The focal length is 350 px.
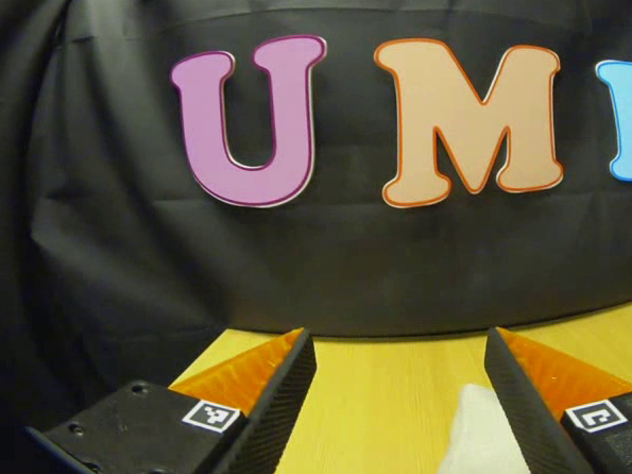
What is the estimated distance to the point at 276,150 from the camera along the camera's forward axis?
0.522m

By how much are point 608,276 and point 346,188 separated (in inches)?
20.93

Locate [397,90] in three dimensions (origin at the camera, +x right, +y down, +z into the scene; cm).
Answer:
(11.5, -24.8, 45.4)

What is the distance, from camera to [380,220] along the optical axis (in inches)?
20.84

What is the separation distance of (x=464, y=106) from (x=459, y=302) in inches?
14.89

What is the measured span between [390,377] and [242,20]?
710 millimetres

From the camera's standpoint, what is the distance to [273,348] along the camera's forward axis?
5.43 inches

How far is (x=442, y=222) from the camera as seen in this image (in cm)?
51.0

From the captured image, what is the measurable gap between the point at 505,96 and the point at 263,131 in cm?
39.2

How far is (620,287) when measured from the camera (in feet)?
1.534

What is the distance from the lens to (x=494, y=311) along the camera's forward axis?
0.542 metres

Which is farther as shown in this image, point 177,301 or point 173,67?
point 177,301

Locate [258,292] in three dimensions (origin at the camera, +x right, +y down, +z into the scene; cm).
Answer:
(-11.1, 12.0, 63.3)

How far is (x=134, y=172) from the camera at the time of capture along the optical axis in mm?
585

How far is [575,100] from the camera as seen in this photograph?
0.397 m

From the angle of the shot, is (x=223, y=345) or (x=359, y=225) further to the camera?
(x=223, y=345)

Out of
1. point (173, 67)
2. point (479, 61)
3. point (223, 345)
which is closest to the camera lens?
point (479, 61)

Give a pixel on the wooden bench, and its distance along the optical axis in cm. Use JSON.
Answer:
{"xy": [385, 435], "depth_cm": 37.4}
